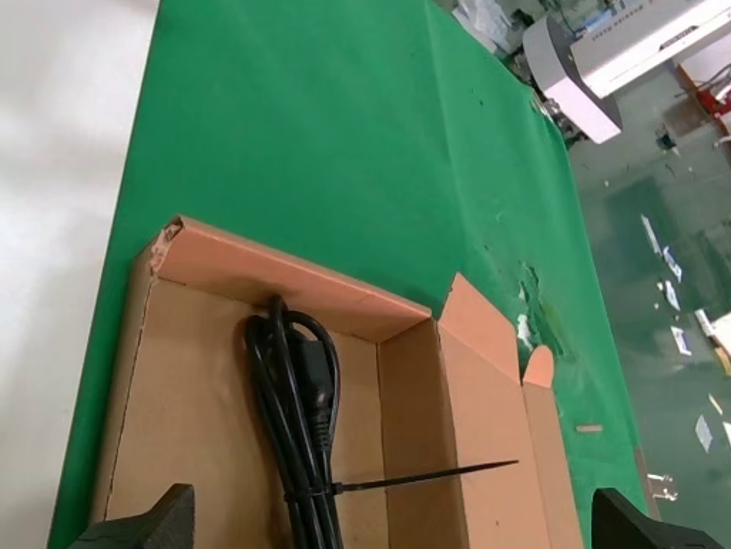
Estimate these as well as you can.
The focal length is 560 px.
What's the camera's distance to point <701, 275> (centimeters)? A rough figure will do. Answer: roughly 380 cm
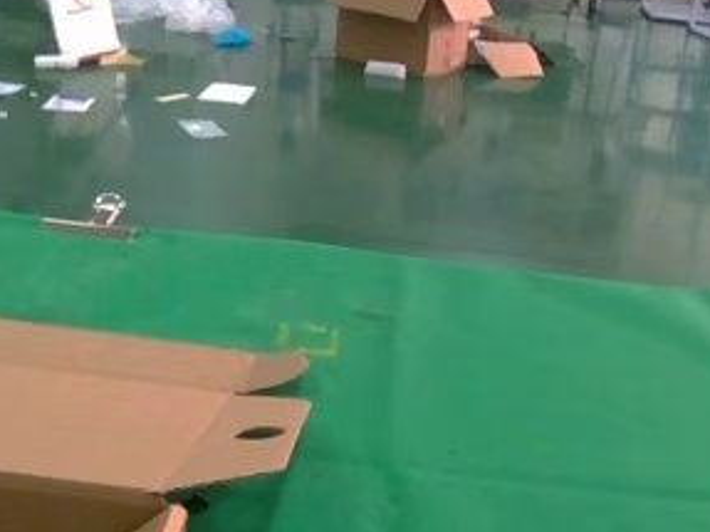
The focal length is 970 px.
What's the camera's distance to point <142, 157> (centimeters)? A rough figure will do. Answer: roughly 310 cm
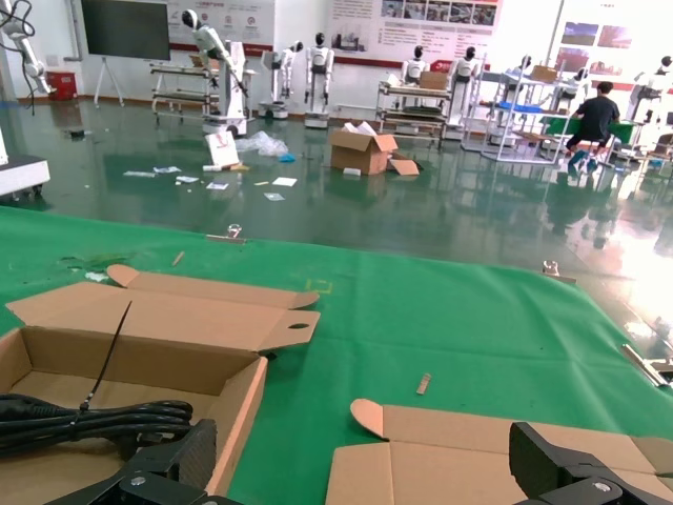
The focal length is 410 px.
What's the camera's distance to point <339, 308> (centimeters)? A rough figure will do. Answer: roughly 57 cm
